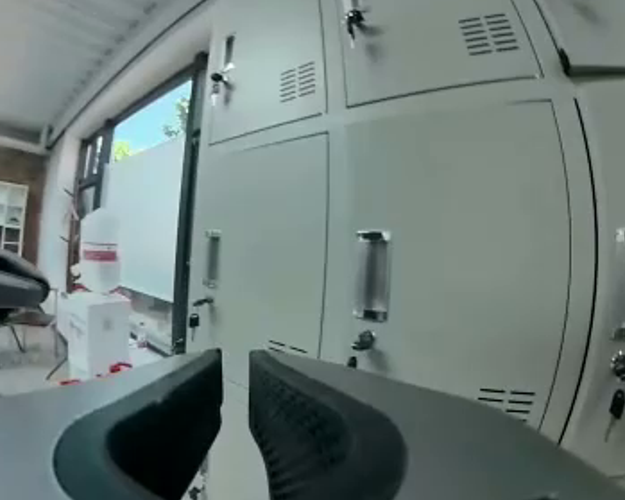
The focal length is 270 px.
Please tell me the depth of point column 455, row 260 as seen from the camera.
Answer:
Approximately 32.5 centimetres.
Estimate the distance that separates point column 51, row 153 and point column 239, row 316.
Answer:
It's about 490.6 centimetres.
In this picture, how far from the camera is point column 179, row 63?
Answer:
The depth is 169.2 centimetres.
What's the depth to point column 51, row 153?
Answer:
Point column 51, row 153 sits about 282.6 centimetres away.
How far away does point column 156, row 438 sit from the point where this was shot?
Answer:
Approximately 6.7 centimetres.
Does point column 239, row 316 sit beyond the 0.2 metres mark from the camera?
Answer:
Yes.
